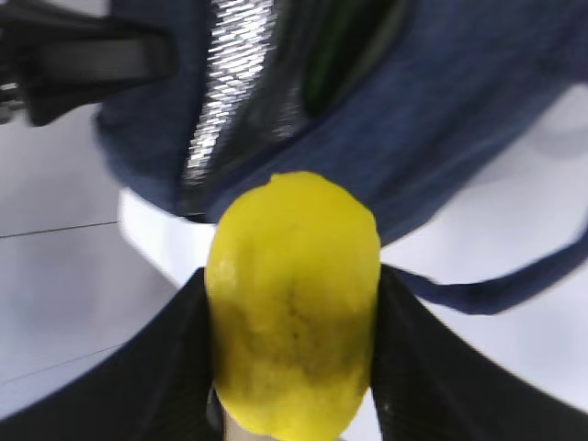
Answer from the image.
What's the distance to point (498, 249) from the camera position? Use meters. Answer: Around 0.271 metres.
Verify: point (435, 261) has smaller depth from the camera than point (235, 239). Yes or no? Answer: no
What's the camera's distance to point (145, 63)? Use meters. Answer: About 0.210 metres.
i need the depth for point (392, 425)
Use meters. Answer: 0.092 metres from the camera.
Point (112, 244) vs point (338, 420), which is nearer the lens? Answer: That's point (338, 420).
Compute the norm of the vector from point (498, 249) to point (235, 239). Use meters. Answer: About 0.220 metres.
